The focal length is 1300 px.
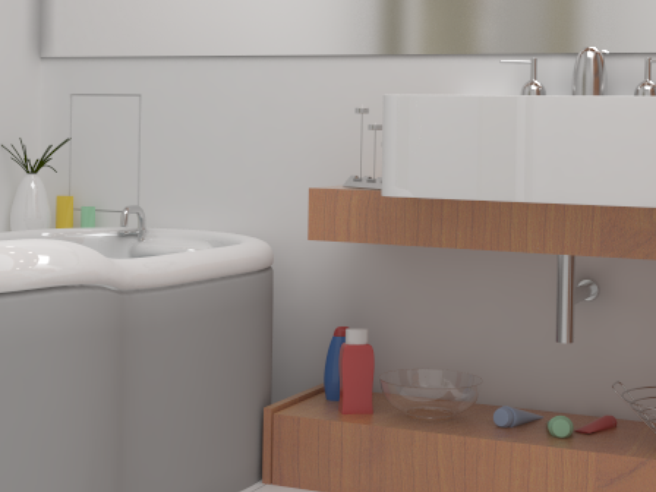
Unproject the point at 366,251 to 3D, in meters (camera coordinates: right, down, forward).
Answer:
(0.10, 0.01, 3.39)

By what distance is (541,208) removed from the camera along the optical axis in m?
2.82

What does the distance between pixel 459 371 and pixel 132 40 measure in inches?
50.9

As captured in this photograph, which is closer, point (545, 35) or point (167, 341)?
point (167, 341)

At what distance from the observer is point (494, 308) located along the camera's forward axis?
326 centimetres

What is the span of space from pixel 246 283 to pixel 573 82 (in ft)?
2.95

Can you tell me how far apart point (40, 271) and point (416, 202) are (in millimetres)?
1070

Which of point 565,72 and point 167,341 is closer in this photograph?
point 167,341

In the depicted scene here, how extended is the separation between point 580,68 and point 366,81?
595 millimetres

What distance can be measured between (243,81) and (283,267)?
20.2 inches

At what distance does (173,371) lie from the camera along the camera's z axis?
2800 millimetres

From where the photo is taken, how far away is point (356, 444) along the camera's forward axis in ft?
9.99

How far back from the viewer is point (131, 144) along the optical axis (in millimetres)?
3658

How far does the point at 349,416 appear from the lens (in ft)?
10.2

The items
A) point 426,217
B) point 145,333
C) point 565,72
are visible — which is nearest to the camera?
point 145,333

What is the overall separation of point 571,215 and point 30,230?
1.44m

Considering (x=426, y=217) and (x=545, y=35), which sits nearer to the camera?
(x=426, y=217)

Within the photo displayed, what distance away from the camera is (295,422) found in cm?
311

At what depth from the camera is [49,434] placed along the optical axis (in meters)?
2.16

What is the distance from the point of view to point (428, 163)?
8.93ft

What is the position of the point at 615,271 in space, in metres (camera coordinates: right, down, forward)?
(0.69, 0.06, 3.13)

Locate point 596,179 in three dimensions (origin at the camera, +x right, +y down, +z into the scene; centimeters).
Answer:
(53, -13, 258)

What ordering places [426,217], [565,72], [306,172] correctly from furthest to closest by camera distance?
[306,172] → [565,72] → [426,217]
